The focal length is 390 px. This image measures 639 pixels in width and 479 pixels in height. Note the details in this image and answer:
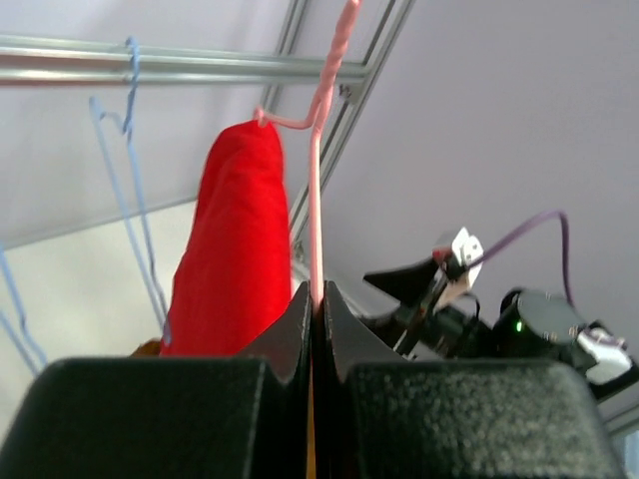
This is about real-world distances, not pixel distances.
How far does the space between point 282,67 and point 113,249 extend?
0.545 meters

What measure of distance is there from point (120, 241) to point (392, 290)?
61.9cm

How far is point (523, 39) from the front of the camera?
0.635m

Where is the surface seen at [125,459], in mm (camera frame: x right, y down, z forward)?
(-15, 17, 30)

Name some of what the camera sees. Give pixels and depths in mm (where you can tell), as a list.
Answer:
- pink hanger (314, 180)
- red trousers (235, 249): 238 mm

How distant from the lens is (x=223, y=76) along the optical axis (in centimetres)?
45.2

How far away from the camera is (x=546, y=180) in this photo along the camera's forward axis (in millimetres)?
680

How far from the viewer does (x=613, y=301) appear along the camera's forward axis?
67.7 centimetres

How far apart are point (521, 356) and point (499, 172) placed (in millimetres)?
460

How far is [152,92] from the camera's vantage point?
0.753 metres

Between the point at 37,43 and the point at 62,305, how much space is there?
519 millimetres

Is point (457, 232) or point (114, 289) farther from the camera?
point (114, 289)

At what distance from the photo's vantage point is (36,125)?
633mm

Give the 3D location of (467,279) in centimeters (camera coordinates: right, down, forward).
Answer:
(13.8, 3.6, 37.0)

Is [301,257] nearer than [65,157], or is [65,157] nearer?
[65,157]

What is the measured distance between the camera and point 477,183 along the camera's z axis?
0.755 meters

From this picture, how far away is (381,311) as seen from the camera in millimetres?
1004
